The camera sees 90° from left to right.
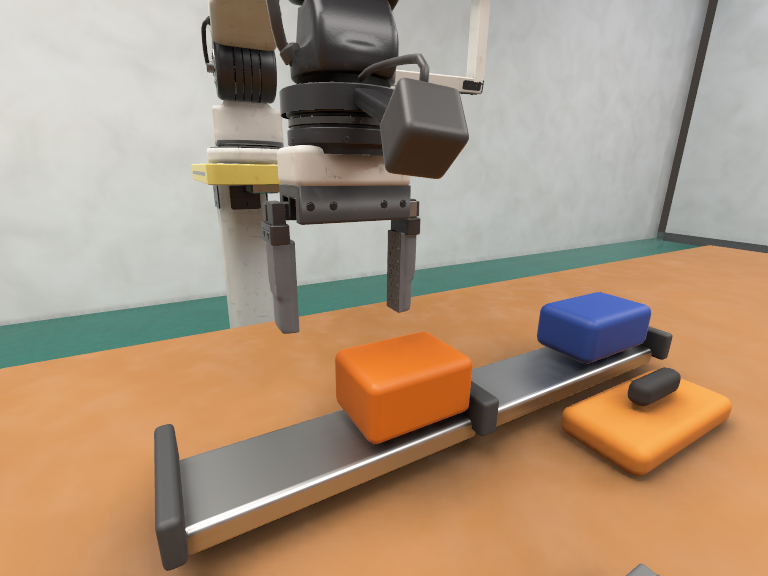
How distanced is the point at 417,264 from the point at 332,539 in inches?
154.41

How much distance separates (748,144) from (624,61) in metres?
2.049

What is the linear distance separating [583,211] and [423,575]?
5.863m

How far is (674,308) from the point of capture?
21.75 inches

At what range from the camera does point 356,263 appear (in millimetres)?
3717

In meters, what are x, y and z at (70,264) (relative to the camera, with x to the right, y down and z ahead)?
(-2.126, -0.159, 2.620)

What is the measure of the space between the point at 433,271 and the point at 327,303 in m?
1.424

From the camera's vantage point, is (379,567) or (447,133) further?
(379,567)

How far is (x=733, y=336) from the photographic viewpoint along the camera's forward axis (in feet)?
1.509

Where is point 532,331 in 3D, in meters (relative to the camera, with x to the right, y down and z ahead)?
(0.179, 0.052, 0.465)

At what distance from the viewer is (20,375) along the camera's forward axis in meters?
0.351

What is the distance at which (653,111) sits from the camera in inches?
214.66

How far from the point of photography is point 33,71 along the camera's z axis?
7.521ft

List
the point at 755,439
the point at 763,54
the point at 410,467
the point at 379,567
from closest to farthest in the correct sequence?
the point at 379,567 < the point at 410,467 < the point at 755,439 < the point at 763,54

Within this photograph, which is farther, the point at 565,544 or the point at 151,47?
the point at 151,47

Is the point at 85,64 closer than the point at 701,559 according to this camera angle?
No

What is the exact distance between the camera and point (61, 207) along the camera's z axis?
251.9cm

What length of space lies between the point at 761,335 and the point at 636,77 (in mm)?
6113

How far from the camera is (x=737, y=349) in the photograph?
0.426 metres

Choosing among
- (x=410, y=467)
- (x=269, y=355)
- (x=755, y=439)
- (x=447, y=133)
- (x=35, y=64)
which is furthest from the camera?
(x=35, y=64)

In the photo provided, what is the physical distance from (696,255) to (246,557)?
1.105 meters

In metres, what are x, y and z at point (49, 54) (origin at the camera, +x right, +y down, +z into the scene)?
(-1.997, -1.394, 2.307)

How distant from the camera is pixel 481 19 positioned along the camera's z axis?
2.572 feet
